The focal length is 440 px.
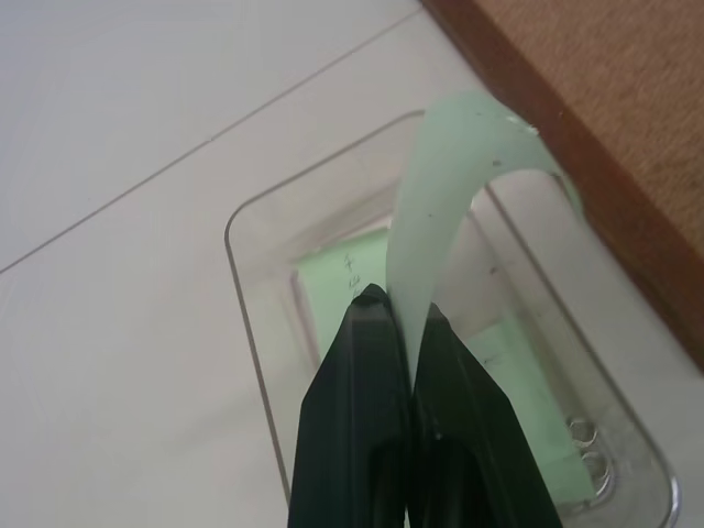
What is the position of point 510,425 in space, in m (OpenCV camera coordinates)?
(0.023, 0.023, 0.063)

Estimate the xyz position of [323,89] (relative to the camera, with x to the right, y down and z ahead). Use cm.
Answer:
(-1.9, -11.0, 26.9)

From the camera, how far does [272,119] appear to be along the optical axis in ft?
0.90

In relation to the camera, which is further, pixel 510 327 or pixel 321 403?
pixel 510 327

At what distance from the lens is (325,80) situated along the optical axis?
10.68 inches

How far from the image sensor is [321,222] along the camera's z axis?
227 mm

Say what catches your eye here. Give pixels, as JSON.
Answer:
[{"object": "green note", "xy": [450, 187]}]

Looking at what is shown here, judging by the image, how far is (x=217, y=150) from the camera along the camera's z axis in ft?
0.92

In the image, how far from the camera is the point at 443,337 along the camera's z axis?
2.87 inches

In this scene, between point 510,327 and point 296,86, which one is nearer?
point 510,327

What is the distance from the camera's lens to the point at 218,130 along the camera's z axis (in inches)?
11.40

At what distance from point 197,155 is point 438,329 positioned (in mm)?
258

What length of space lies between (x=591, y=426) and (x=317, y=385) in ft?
0.45

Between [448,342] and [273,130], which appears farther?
[273,130]

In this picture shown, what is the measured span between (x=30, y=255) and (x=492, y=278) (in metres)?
0.32

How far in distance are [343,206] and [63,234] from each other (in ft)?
0.71

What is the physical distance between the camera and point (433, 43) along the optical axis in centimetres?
25.3

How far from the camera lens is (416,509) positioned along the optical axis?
0.06 metres
